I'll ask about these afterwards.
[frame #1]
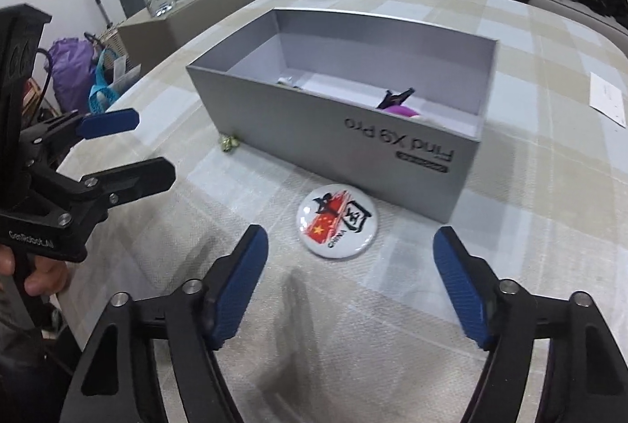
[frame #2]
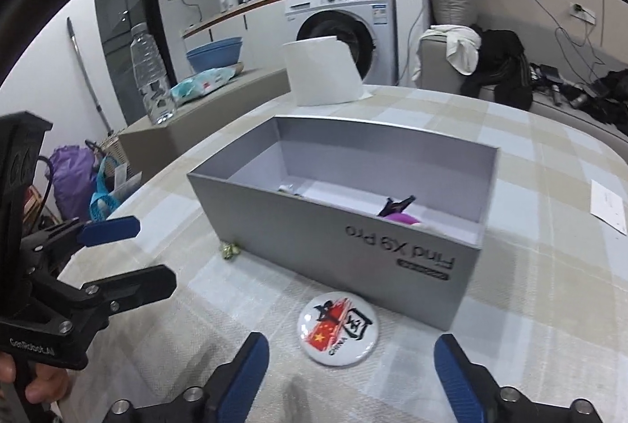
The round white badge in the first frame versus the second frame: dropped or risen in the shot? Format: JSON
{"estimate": "risen"}

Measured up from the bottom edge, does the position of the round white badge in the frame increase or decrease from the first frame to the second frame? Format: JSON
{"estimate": "decrease"}

